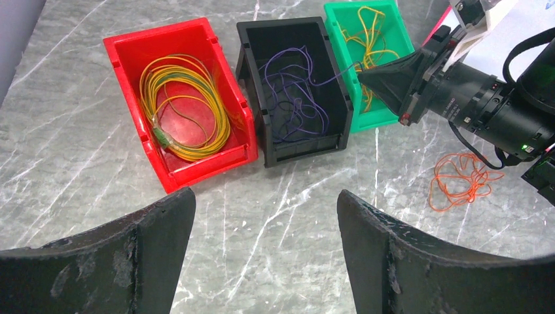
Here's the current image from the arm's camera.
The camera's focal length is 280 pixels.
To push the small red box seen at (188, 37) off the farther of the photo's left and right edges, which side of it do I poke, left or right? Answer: left
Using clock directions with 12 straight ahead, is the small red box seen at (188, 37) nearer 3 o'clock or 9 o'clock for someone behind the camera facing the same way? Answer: 9 o'clock
